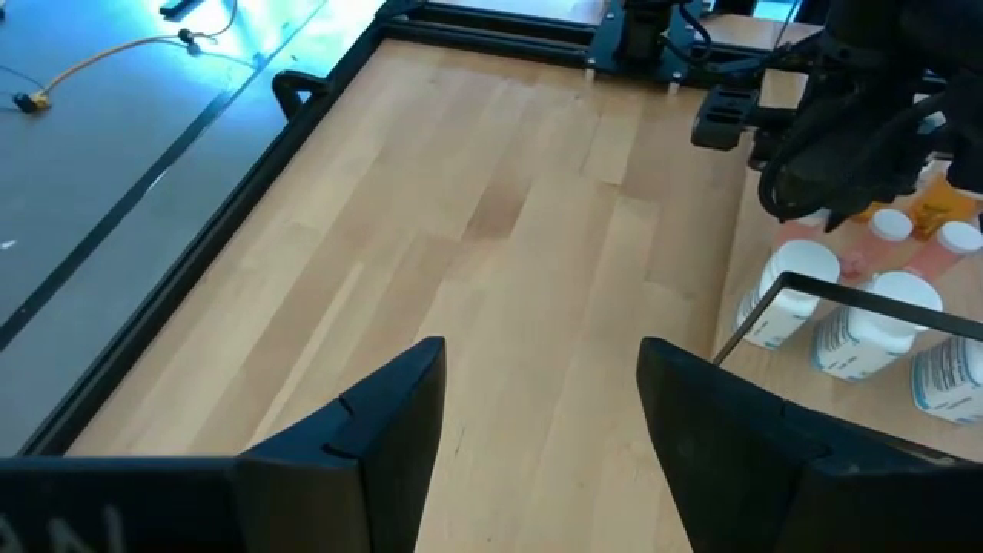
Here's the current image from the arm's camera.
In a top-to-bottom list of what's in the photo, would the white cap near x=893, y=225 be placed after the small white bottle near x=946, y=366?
No

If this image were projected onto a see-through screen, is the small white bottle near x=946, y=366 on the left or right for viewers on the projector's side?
Right

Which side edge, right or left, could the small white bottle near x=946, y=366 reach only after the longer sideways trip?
Left

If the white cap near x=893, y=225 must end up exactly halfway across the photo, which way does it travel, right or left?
Left

